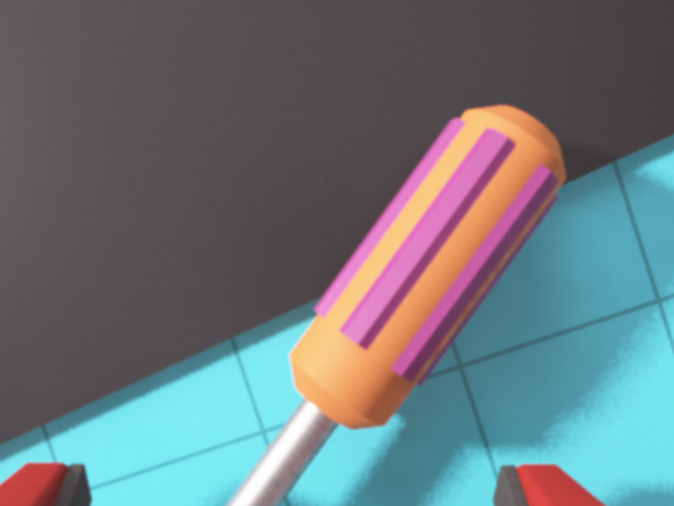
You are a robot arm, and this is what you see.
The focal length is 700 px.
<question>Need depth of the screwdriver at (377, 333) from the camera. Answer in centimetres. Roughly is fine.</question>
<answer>The camera is 9cm from the screwdriver at (377, 333).</answer>
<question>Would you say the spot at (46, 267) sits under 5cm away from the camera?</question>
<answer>no</answer>
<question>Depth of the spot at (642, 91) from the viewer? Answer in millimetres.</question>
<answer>It's roughly 107mm from the lens.</answer>
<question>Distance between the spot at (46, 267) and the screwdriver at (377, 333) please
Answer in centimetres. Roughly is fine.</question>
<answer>Approximately 5cm.</answer>
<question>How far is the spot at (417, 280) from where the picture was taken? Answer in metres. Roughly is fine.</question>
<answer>Close to 0.09m.</answer>
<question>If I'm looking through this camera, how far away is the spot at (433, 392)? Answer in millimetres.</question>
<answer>Roughly 107mm.</answer>
